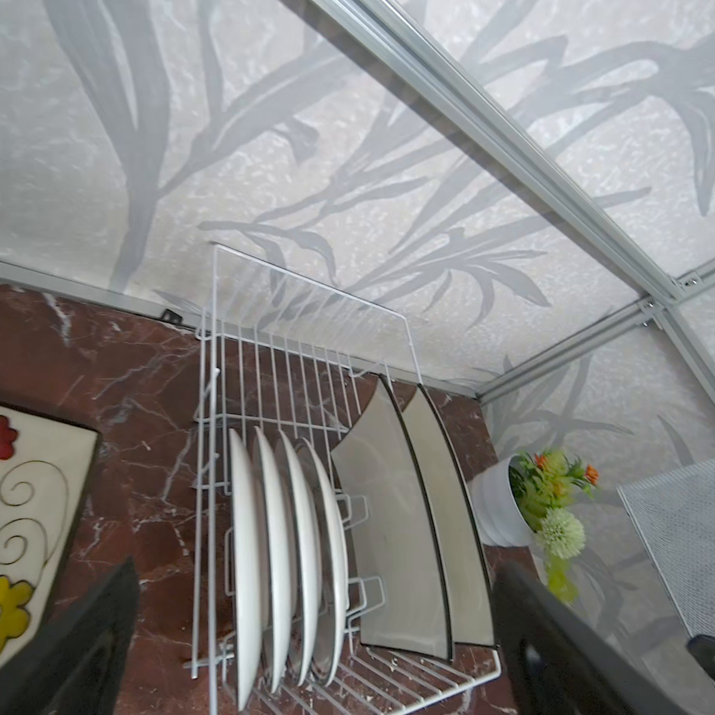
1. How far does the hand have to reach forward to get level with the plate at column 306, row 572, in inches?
approx. 5.0 in
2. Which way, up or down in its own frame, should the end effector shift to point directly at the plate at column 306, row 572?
down
